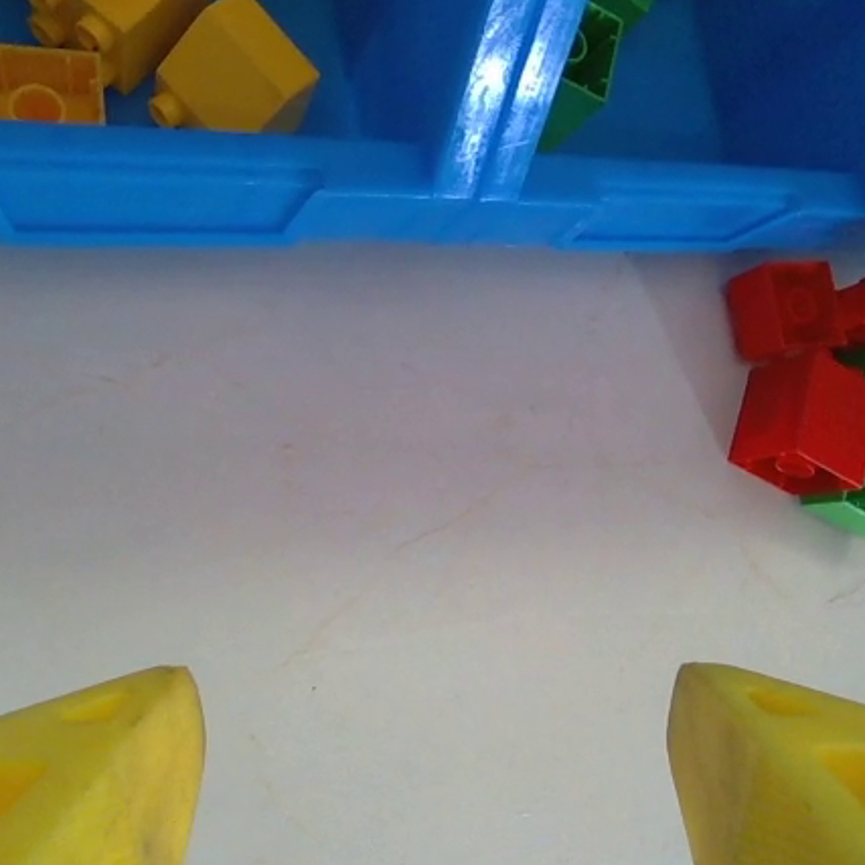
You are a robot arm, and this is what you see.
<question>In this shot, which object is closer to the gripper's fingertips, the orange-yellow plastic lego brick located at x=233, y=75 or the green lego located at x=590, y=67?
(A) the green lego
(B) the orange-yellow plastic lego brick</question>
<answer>(B)</answer>
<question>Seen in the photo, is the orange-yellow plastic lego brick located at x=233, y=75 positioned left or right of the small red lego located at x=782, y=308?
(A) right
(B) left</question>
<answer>(B)</answer>
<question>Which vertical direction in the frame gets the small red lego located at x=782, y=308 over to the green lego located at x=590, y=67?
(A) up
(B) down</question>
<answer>(A)</answer>
